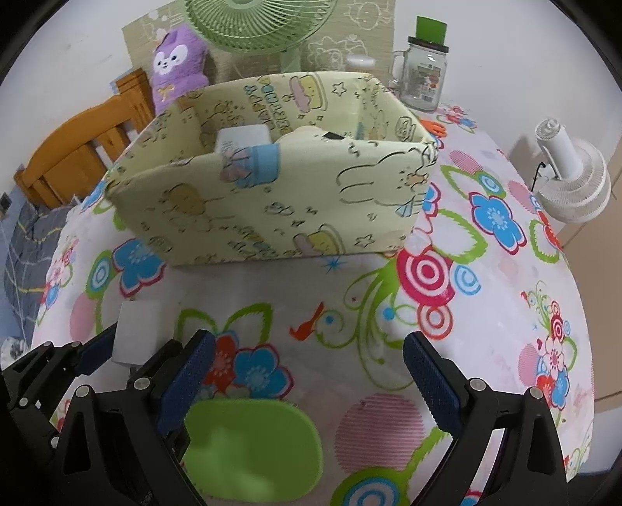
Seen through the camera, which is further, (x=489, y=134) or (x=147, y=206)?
(x=489, y=134)

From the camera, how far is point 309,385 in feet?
0.449

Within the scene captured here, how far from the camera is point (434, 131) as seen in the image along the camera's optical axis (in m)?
0.289

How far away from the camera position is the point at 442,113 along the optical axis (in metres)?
0.332

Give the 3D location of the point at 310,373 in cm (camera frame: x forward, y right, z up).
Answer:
(14.1, 0.1, -6.7)

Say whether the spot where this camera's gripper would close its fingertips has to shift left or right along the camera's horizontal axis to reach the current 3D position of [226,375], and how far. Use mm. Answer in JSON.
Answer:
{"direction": "left", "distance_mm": 56}

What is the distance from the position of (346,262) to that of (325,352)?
0.227 feet

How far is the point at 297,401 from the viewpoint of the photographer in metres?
0.132

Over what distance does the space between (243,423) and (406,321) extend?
125 mm

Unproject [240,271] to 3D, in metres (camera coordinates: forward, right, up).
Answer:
(0.180, -0.053, -0.004)

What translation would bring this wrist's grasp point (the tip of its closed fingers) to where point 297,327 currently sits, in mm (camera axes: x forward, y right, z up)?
(27, -9, -4)

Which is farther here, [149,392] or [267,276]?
[267,276]

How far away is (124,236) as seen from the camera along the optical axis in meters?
0.211

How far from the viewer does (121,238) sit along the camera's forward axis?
0.687ft

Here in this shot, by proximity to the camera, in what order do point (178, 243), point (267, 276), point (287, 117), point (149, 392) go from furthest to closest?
point (287, 117)
point (267, 276)
point (178, 243)
point (149, 392)

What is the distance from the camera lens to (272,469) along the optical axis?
0.103 m

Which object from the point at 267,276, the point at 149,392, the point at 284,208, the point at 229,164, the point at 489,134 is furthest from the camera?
the point at 489,134

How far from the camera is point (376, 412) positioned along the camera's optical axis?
12.5cm

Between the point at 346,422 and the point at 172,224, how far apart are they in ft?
0.535

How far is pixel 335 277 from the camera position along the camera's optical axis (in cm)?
17.3

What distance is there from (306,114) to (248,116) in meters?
0.059

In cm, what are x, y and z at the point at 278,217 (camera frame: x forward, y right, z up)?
(13.3, -1.7, 2.8)

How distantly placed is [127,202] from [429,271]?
0.214 meters

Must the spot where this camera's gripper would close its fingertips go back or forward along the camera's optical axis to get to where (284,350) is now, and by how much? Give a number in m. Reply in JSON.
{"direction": "forward", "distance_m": 0.020}

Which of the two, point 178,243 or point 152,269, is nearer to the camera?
point 178,243

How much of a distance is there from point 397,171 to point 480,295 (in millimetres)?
129

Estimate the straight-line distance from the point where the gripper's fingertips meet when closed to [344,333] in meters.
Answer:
0.033
